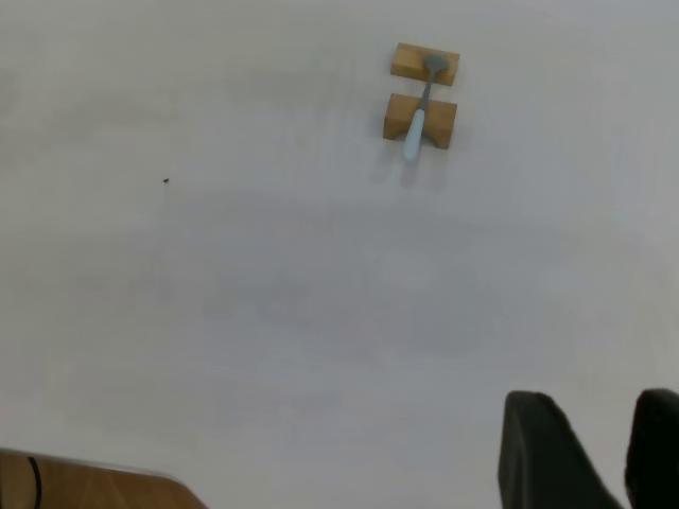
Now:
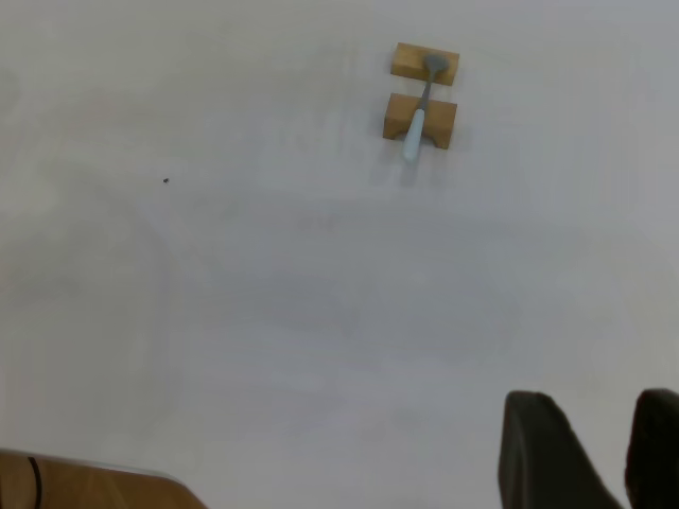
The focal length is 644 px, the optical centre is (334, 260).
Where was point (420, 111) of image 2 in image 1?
[420, 112]
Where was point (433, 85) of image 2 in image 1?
[433, 85]
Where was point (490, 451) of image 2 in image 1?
[489, 451]
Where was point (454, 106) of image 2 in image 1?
[454, 106]
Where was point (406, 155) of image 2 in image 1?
[406, 155]
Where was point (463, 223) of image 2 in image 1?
[462, 223]
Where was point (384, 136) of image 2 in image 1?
[384, 136]
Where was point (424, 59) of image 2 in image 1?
[425, 60]
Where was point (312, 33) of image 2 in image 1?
[312, 33]
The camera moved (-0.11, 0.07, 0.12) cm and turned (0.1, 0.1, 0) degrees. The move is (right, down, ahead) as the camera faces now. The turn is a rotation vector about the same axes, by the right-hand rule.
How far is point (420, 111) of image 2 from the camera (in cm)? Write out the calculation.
Same point in image 1: (420, 112)
Lens distortion: small
With the camera's turn undone = (420, 112) rotated by (-0.1, -0.1, 0) degrees = (419, 113)
Shift in y = 113 - 111 = 2 px, too small to triangulate
Estimated depth: about 55.8 cm
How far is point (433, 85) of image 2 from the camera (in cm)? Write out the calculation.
Same point in image 1: (433, 85)
Lens distortion: small
With the camera's turn undone = (433, 85) rotated by (-0.1, -0.1, 0) degrees = (432, 86)
Shift in x = 432 - 433 = -1 px, too small to triangulate
Estimated depth: about 61.2 cm
